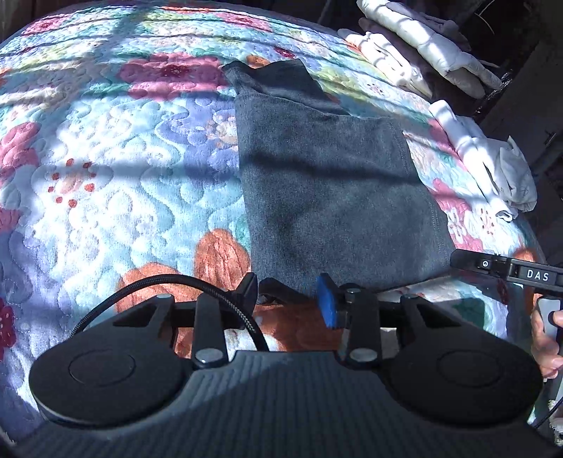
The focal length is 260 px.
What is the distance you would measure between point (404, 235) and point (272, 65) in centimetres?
29.2

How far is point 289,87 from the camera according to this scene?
332 mm

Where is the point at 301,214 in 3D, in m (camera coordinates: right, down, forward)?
(0.014, -0.002, 0.216)

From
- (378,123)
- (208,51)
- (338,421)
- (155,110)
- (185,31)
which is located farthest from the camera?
(185,31)

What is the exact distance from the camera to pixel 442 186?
0.374 m

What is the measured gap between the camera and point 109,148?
19.8 cm

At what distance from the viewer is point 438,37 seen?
1.530 ft

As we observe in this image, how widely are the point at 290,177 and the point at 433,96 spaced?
2.034 feet

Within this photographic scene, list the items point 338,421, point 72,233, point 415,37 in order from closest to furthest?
point 338,421 < point 72,233 < point 415,37

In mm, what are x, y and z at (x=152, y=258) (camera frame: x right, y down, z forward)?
(-93, 29, 167)

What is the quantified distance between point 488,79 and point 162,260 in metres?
0.796

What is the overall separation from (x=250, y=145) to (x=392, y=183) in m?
0.161

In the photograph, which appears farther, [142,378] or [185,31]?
[185,31]

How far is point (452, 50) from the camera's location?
1.448 feet

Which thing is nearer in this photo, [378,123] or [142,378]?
[142,378]

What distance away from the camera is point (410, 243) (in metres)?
0.245

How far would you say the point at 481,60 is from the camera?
100.6 cm

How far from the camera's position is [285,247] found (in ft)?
0.640

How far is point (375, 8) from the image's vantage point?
590 mm

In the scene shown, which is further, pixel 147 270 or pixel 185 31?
pixel 185 31

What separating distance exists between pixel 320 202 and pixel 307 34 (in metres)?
0.620

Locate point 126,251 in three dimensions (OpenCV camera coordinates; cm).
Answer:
(-11.3, 2.4, 16.2)

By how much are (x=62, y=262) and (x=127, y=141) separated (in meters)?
0.128
